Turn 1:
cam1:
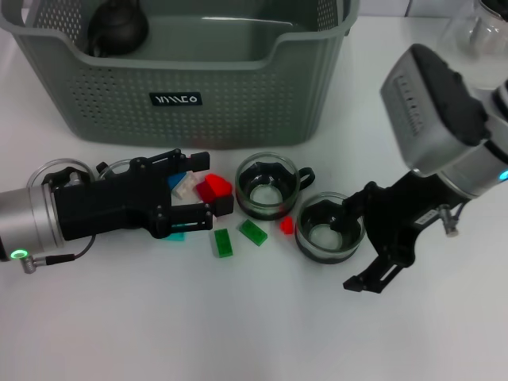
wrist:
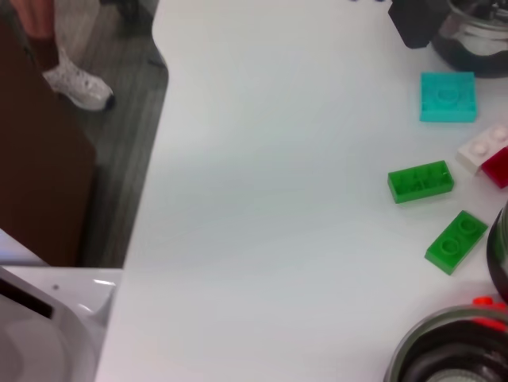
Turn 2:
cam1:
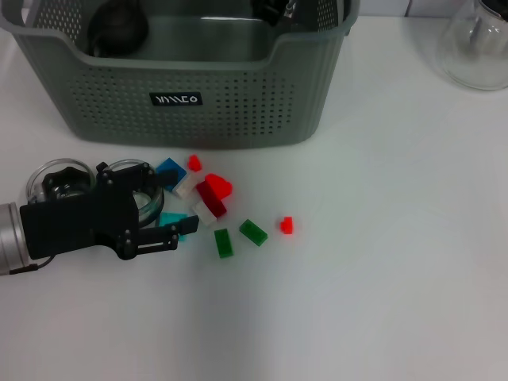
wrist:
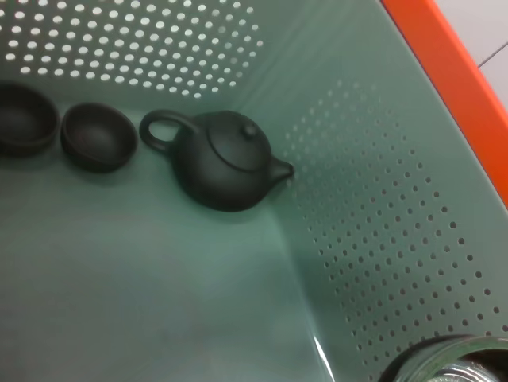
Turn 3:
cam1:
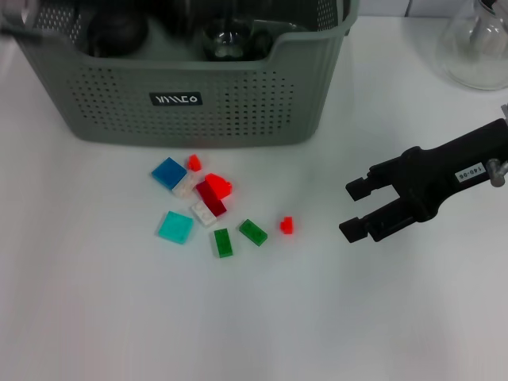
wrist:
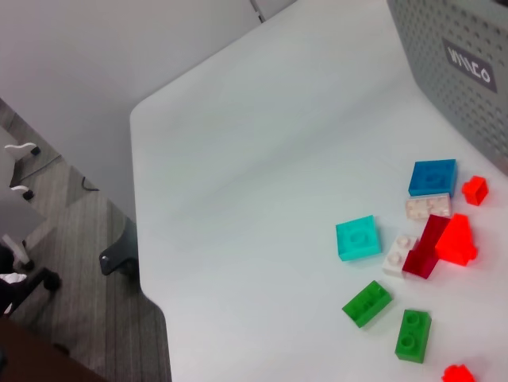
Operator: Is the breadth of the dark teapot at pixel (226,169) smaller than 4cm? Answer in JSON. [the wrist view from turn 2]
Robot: {"answer": false}
